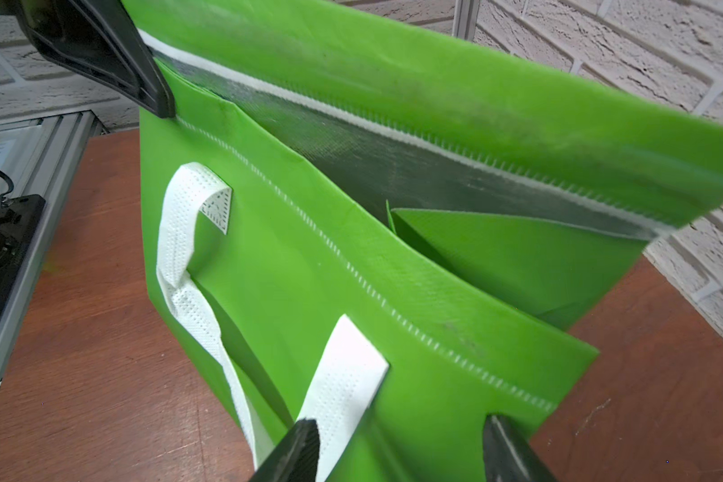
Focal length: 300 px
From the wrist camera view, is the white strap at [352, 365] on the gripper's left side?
yes

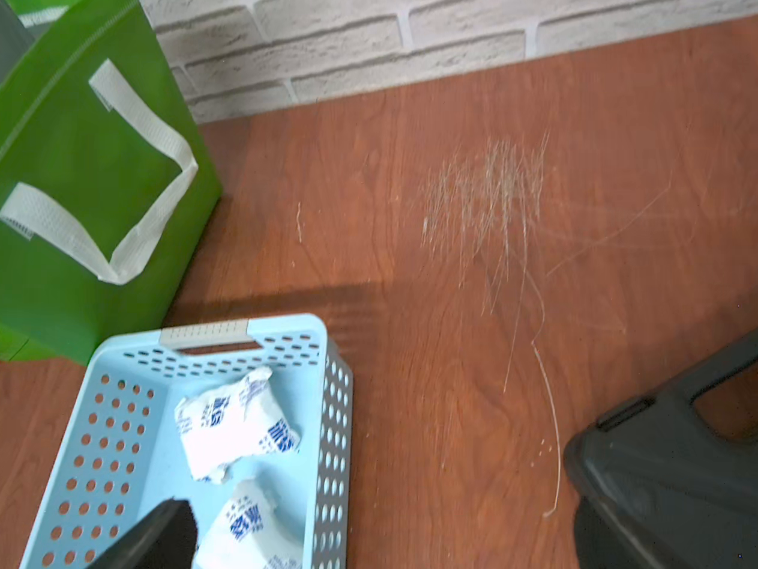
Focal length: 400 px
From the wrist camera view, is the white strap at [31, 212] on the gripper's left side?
yes

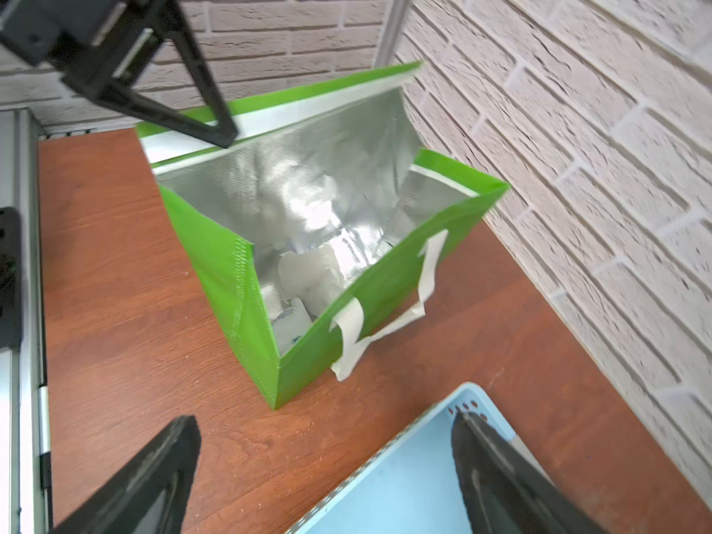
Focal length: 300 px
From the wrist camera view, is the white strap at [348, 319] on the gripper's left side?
no

